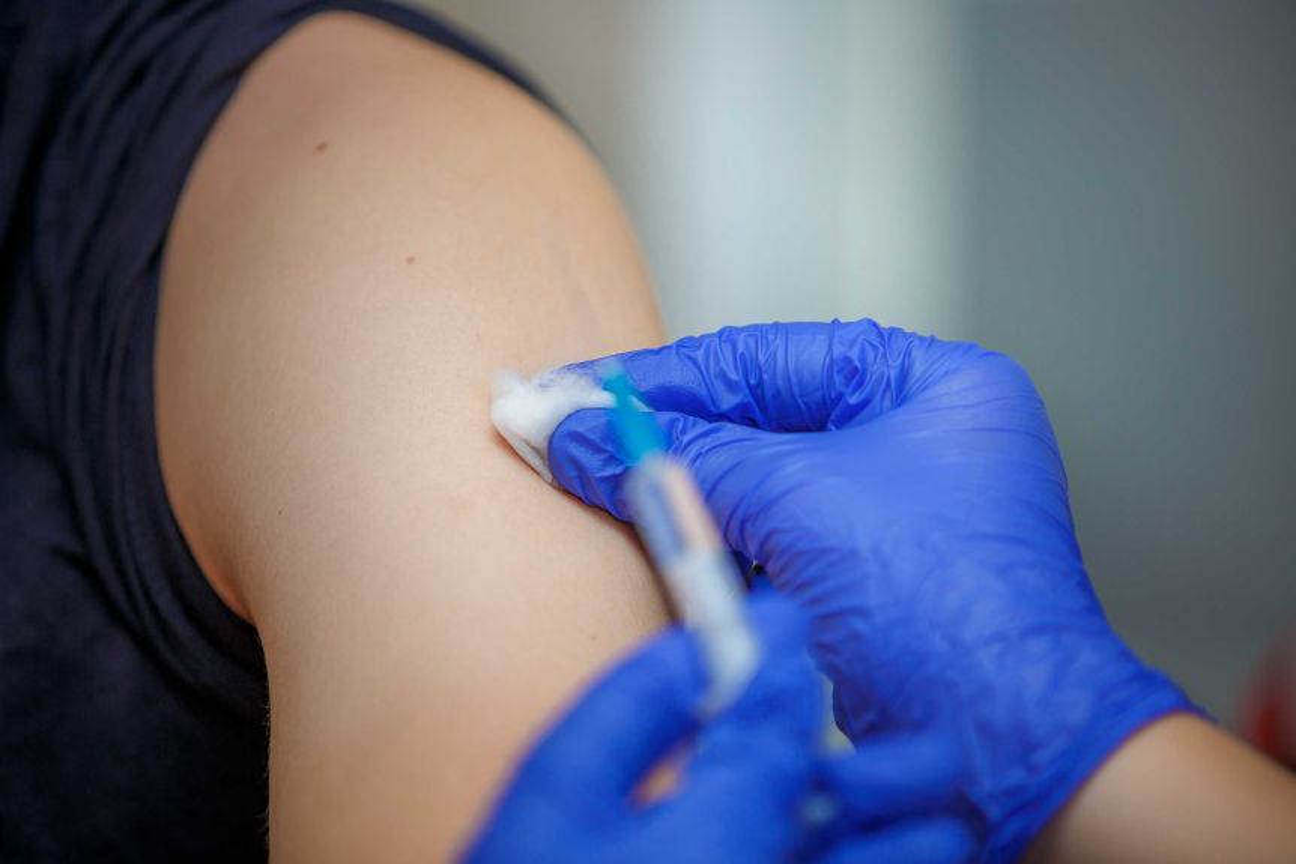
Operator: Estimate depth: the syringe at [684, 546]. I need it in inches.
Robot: 12.6 in.
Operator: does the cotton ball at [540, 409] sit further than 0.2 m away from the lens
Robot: Yes.
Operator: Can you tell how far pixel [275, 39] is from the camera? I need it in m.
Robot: 0.480 m.
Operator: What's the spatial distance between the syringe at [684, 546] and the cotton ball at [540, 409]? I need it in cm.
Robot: 9.6 cm.
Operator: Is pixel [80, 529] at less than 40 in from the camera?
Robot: Yes.
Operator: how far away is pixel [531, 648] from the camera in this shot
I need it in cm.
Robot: 37.4 cm.
